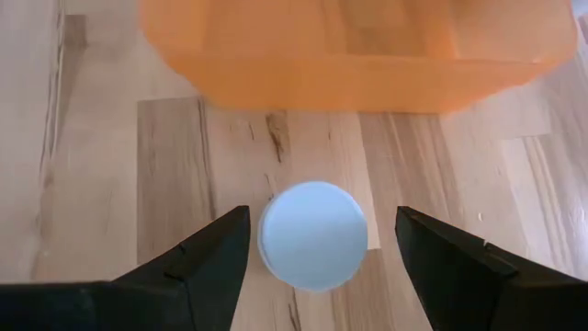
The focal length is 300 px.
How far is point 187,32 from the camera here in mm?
168

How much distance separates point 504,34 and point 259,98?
141mm

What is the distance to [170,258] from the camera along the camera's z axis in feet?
0.215

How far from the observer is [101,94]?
180 mm

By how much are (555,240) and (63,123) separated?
0.983 feet

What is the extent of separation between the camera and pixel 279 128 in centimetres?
18.1

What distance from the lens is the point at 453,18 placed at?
209 mm

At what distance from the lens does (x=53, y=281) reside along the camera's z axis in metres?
0.152

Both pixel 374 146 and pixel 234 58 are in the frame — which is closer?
pixel 234 58

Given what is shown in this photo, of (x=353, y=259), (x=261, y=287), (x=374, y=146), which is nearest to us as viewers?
(x=353, y=259)

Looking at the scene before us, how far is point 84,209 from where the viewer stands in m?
0.162

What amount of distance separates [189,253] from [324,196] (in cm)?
5.6

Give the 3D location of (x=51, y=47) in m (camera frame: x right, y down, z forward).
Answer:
(-0.156, -0.075, 0.185)

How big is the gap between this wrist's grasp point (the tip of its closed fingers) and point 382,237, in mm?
74

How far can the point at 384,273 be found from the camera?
16.4 cm

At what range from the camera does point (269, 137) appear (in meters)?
0.180

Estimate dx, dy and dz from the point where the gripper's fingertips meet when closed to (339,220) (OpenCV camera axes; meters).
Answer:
(0.004, 0.001, 0.001)

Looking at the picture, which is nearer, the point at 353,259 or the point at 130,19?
the point at 353,259

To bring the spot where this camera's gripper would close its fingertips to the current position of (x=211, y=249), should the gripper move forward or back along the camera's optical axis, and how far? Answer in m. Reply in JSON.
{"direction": "back", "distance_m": 0.039}

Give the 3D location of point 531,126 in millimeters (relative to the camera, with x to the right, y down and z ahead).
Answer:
(152, -26, 193)

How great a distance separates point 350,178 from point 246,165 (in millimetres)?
62

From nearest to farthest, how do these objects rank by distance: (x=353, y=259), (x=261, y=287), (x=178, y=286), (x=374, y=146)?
(x=178, y=286) < (x=353, y=259) < (x=261, y=287) < (x=374, y=146)

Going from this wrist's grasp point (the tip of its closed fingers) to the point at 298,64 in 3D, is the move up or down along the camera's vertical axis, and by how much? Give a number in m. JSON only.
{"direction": "up", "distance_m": 0.061}

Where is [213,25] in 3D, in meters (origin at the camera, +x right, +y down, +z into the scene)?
(-0.056, -0.093, 0.196)

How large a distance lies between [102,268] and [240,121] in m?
0.109

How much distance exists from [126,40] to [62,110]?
58 mm

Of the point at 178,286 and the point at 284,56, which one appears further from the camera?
the point at 284,56
